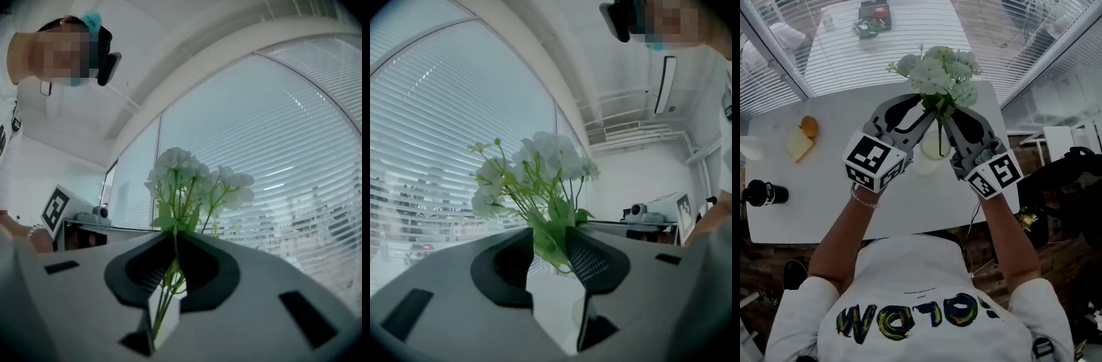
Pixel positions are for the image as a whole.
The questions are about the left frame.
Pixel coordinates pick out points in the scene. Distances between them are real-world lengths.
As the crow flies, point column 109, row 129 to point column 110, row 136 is two hundred eleven millimetres.
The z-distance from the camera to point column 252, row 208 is three hundred thirty-two millimetres.
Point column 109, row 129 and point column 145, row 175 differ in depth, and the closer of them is point column 145, row 175.
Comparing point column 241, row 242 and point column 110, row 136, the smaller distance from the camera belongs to point column 241, row 242.
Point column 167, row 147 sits seven hundred sixty-five millimetres from the camera.
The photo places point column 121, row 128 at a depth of two thousand two hundred seventy-five millimetres.
